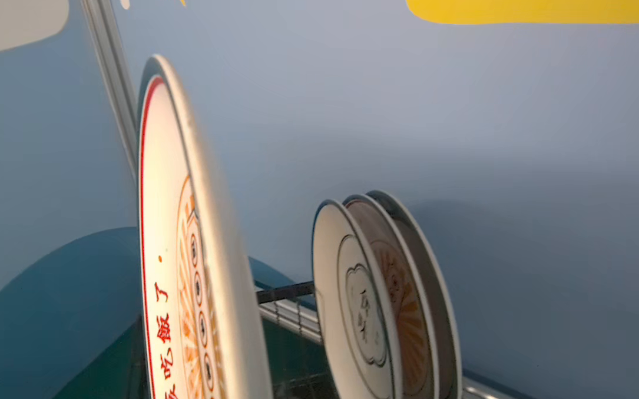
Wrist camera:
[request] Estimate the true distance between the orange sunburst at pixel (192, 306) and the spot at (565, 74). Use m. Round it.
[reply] Somewhere around 0.36 metres.
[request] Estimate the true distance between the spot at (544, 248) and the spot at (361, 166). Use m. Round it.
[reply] Somewhere around 0.20 metres.
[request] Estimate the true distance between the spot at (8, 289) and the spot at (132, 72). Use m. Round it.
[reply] Somewhere around 0.39 metres.
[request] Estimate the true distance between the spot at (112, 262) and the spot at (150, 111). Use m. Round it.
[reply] Somewhere around 0.66 metres.
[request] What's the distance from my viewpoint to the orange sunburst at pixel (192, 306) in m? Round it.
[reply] The depth is 0.16 metres.
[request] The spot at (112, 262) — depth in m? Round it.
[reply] About 0.71 metres from the camera.
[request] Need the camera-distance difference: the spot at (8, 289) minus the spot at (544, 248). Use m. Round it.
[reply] Around 0.10 metres deeper.
